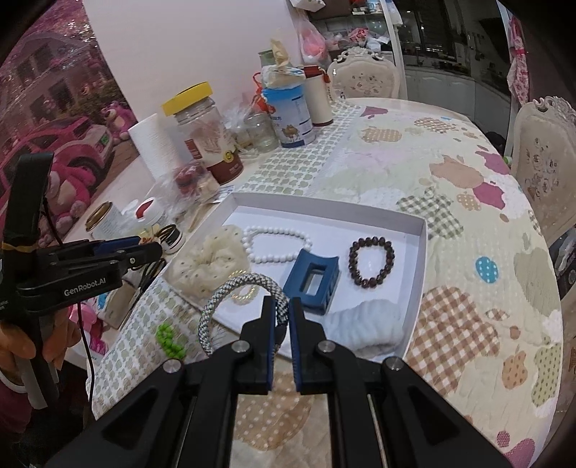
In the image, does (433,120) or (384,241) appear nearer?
(384,241)

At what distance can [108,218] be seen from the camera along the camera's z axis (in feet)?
1.097

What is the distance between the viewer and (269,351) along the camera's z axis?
7.6cm

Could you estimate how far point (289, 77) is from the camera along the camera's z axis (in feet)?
1.253

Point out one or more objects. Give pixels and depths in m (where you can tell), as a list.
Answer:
- pale blue scrunchie [367,326]: 0.166 m
- white bead necklace [275,244]
- dark bead bracelet [371,260]
- cream scrunchie [207,262]: 0.302 m
- grey-white braided ring bracelet [230,288]

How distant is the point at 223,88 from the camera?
1.934ft

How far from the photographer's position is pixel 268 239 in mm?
335

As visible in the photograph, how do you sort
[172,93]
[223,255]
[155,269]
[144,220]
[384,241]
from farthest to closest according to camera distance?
[172,93], [155,269], [144,220], [223,255], [384,241]

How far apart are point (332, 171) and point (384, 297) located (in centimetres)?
28.3

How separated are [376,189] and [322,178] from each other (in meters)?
0.110

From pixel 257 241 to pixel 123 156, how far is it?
1.292ft

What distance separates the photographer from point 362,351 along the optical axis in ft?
0.585

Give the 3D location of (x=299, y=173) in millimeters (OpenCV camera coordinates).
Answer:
(45, -152, 442)

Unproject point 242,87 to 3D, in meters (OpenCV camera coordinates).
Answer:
(-0.133, -0.593, 0.660)

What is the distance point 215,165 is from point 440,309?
0.513 m

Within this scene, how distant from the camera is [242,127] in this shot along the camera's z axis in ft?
1.808

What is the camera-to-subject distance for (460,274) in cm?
20.2

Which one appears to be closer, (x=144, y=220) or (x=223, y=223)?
(x=144, y=220)
